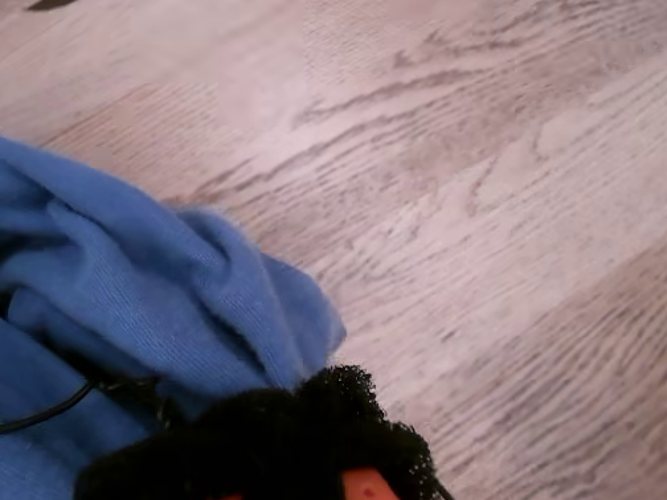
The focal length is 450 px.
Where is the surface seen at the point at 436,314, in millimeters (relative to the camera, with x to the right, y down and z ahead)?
(46, 29, 218)

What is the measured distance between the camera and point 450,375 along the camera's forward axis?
21.1 centimetres

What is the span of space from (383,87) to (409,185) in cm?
5.4

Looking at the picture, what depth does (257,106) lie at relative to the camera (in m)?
0.232

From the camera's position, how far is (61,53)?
0.233 metres

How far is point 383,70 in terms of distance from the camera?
9.30 inches

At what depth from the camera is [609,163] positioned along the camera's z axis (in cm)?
23.1

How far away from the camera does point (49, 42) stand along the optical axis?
0.233 m

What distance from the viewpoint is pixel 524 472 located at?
205 mm

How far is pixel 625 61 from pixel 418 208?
125 millimetres

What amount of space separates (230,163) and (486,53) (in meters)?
0.141

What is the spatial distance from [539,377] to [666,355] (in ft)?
0.177

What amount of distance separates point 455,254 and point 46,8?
10.43 inches

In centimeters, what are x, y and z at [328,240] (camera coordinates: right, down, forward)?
(-0.2, -0.5, 22.3)

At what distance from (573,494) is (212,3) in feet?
0.954

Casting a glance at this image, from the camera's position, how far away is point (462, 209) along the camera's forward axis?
22.7 centimetres

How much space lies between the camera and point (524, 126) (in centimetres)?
23.3

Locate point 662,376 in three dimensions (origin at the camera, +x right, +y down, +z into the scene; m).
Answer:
(0.137, 0.053, 0.213)
